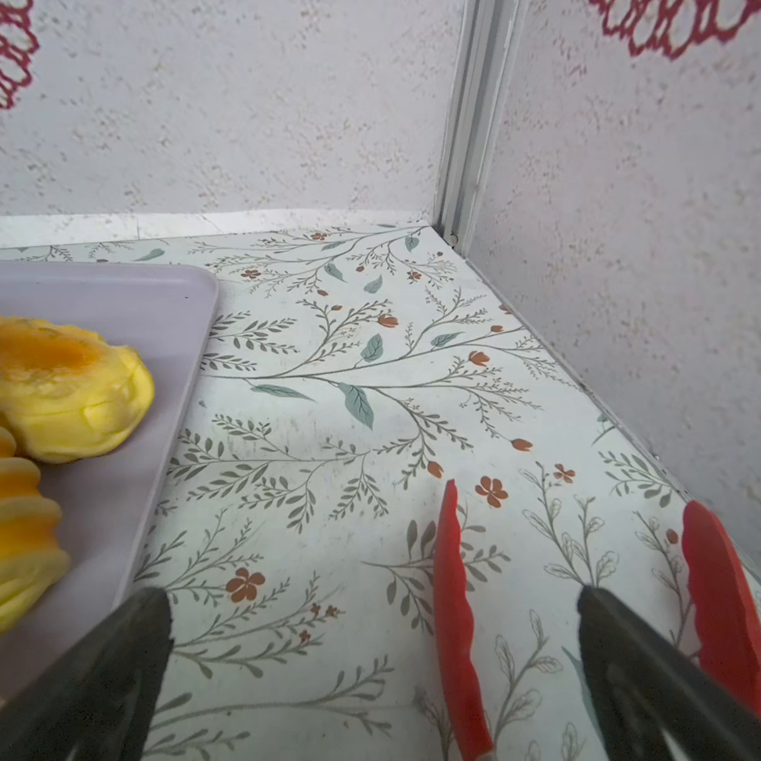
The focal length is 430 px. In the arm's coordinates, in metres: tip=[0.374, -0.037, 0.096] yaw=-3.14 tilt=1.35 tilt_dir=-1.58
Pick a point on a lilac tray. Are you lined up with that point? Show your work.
Lilac tray: pixel (149, 305)
Where the gripper would land if lowered straight down: (359, 729)
Error right in the picture ≈ -0.160 m
Error up in the picture ≈ 0.231 m
Picture right, in the arm's axes = (cos(yaw), sin(yaw)) = (cos(-3.14), sin(-3.14)) = (-1.000, -0.002)
Picture up, in the arm's axes = (-sin(yaw), cos(yaw)) = (0.002, -1.000)
Move = error right × picture right + error up × picture up = -0.160 × (-1.000, -0.002) + 0.231 × (0.002, -1.000) = (0.160, -0.231) m
New position = tip + move = (0.374, -0.037) + (0.160, -0.231) = (0.534, -0.268) m
Length of the move = √(0.160² + (-0.231)²) = 0.281 m
Lined up (within 0.02 m)? 0.281 ≥ 0.02, so no
